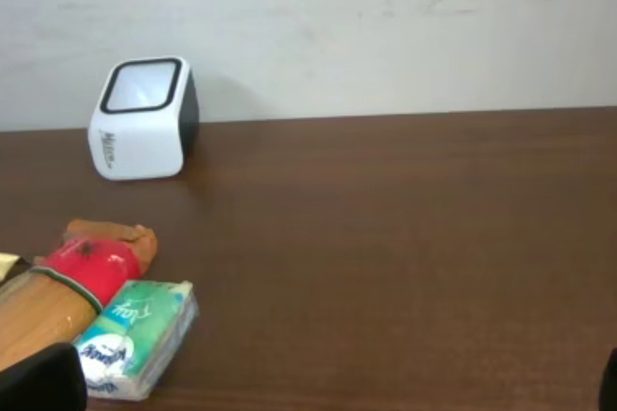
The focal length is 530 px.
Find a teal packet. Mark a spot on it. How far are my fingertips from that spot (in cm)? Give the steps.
Where the fingertips would meet: pixel (338, 373), depth: about 9.5 cm
Teal packet: pixel (128, 344), depth: about 29.9 cm
Ahead = object depth - fingertip depth = 29.9 - 9.5 = 20.4 cm
Right of the fingertips: about -12.0 cm
Down from the fingertips: about 5.9 cm
Total distance = sqrt(ahead^2 + right^2 + down^2) = sqrt(20.4^2 + (-12.0)^2 + 5.9^2) = 24.4 cm
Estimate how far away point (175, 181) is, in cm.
52.8
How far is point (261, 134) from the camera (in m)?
0.612
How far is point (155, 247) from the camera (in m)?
0.395
